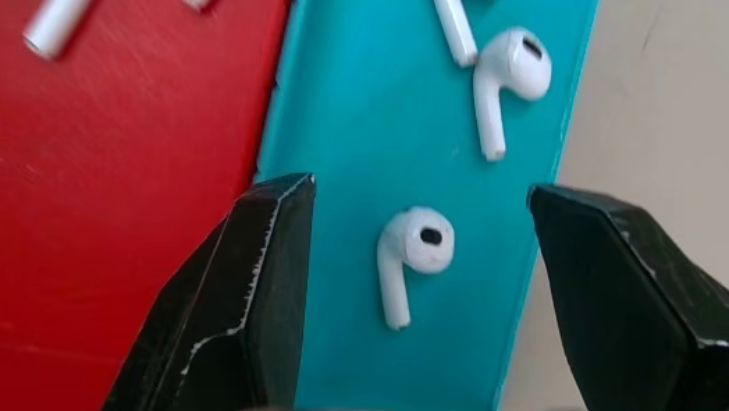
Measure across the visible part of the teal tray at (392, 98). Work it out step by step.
Physical size ≈ 7.4 cm
Edges: (280, 68), (564, 144)
Size in pixels = √((564 − 280)² + (144 − 68)²) = 294 px
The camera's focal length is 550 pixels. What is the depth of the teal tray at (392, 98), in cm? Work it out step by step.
Distance from the camera = focal length × physical size / size in pixels = 550 × 7.4 / 294 = 13.8 cm
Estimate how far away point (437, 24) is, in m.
0.136
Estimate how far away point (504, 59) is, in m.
0.132
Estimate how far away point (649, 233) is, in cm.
7.3
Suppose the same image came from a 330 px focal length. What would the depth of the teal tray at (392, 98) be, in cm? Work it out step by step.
Distance from the camera = focal length × physical size / size in pixels = 330 × 7.4 / 294 = 8.3 cm
